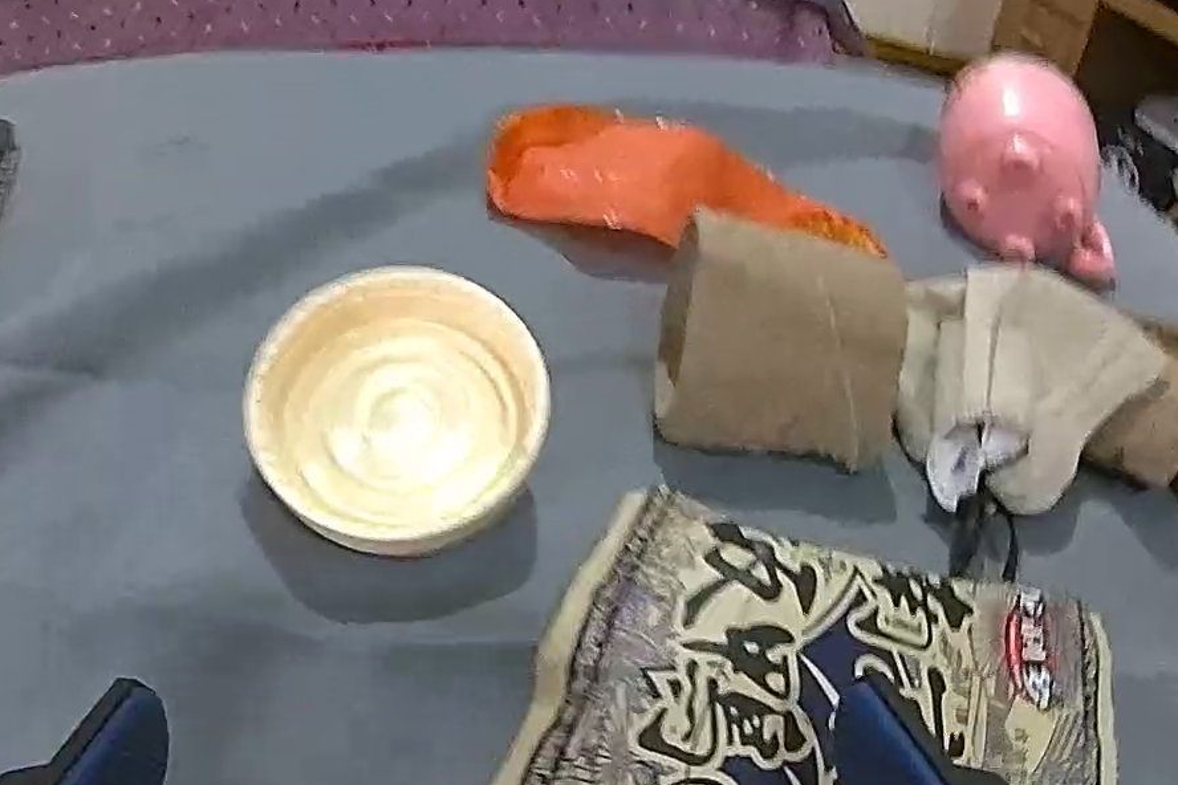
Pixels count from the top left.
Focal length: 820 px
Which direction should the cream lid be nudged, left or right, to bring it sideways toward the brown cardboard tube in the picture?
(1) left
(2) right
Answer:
2
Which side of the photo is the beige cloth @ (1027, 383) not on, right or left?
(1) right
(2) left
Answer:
2
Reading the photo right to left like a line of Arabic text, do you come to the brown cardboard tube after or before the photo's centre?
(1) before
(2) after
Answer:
1
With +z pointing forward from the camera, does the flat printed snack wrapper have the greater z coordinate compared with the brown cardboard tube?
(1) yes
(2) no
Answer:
2
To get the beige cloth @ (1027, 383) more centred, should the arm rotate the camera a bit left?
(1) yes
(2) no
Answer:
2
